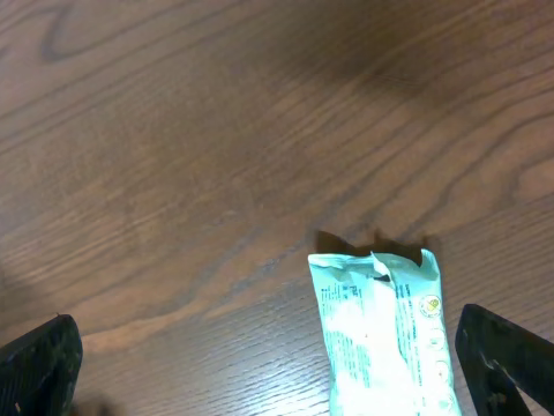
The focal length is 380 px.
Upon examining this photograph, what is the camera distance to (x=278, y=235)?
26.3 cm

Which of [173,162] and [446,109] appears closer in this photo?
[446,109]

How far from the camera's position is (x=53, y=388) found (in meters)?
0.08

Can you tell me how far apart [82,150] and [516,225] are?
31.7cm

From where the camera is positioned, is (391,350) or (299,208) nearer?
(391,350)

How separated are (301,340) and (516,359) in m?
0.20

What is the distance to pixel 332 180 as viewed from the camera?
10.06 inches

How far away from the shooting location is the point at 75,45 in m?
0.30

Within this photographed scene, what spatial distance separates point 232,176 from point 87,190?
126 millimetres

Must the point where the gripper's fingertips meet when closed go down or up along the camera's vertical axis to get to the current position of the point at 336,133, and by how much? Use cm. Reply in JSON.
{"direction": "up", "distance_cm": 8.5}

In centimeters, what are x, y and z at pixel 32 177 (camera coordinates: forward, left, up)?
(31.1, 21.0, 2.6)

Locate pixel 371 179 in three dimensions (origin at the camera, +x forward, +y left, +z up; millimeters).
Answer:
(250, -62, 19)

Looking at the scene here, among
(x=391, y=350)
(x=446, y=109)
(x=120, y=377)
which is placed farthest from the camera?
(x=120, y=377)

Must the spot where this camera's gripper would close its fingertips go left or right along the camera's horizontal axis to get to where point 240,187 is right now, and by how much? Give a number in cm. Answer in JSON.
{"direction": "left", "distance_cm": 2.2}

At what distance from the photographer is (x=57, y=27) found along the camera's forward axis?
0.31 metres

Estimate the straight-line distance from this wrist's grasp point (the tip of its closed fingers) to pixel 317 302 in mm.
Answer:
148

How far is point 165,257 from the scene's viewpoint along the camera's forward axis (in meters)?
0.28

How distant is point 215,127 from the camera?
0.28m

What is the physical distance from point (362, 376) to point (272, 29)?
238 mm

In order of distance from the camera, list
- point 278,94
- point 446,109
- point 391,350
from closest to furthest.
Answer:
1. point 391,350
2. point 446,109
3. point 278,94

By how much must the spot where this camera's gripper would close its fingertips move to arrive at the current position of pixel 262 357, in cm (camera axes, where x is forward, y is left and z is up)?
(16.8, 0.6, -7.1)

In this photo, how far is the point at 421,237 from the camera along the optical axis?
0.24 metres

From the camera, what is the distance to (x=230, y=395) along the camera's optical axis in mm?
268

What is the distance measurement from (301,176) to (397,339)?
11.8 cm

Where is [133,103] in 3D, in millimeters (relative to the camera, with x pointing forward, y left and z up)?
(291, 114, 83)

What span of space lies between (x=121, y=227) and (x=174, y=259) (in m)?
0.05
